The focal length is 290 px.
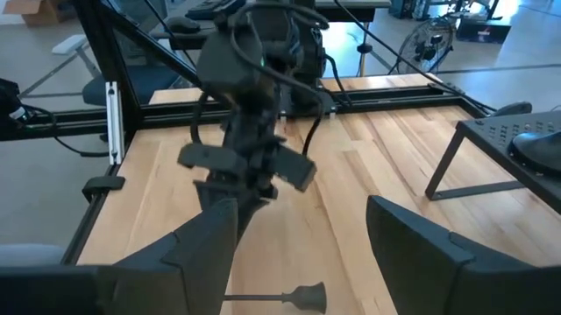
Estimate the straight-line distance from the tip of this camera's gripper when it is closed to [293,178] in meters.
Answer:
0.207

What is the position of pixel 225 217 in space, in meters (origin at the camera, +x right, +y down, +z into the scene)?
(-0.016, 0.018, 0.085)

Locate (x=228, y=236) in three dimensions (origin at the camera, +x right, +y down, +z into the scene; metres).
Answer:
(-0.015, 0.024, 0.087)

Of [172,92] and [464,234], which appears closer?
[464,234]

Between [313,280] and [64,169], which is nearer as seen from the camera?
[313,280]

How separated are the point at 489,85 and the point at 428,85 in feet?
8.030

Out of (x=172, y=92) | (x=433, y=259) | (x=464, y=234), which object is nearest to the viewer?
(x=433, y=259)

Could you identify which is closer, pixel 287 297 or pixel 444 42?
pixel 287 297

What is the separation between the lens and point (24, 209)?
1506 millimetres

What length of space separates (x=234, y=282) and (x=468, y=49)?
3890 mm

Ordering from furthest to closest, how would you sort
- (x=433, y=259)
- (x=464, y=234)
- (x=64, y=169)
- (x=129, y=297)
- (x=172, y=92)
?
(x=64, y=169) → (x=172, y=92) → (x=464, y=234) → (x=433, y=259) → (x=129, y=297)

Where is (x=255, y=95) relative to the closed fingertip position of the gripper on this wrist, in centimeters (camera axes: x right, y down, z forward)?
(-3.3, -8.2, 17.7)

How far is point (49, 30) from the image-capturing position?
12.701 feet

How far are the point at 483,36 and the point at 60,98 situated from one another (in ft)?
14.991

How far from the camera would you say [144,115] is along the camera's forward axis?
594 millimetres

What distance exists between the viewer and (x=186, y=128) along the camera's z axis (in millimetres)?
584

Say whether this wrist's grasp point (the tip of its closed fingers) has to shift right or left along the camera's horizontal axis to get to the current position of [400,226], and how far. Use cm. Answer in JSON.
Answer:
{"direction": "right", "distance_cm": 2.5}

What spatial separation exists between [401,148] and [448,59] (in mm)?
3103

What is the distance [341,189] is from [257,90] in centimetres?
23.7

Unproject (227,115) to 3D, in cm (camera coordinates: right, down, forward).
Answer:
(-10.5, -9.1, 58.8)

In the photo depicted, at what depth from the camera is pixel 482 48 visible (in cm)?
321.6

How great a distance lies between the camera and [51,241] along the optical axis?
1348 mm

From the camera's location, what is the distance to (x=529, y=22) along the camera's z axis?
3872 mm

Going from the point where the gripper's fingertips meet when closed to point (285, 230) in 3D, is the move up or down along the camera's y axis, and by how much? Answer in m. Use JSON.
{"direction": "down", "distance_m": 0.080}

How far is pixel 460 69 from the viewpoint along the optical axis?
280.9cm

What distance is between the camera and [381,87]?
0.690 meters

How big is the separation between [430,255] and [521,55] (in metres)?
4.097
